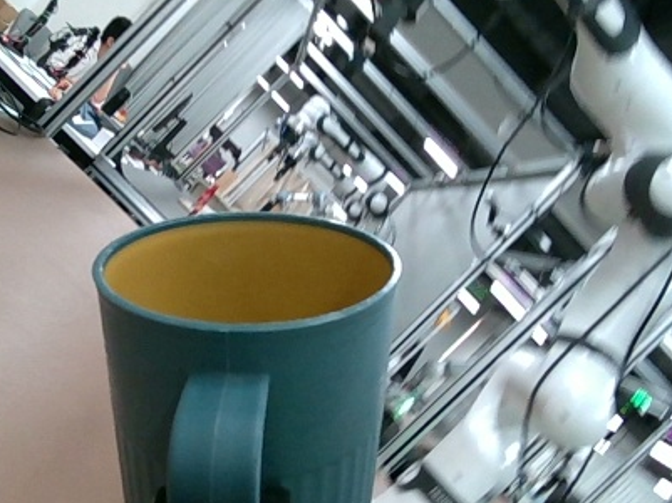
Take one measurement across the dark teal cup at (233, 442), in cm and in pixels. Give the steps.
Physical size ≈ 6.4 cm
Opposite edges: (120, 458), (379, 423)
Size in the image = sqrt((379 - 120)^2 + (458 - 423)^2) = 261 px
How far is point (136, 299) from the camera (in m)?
0.177
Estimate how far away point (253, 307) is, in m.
0.203
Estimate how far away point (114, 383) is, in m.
0.153
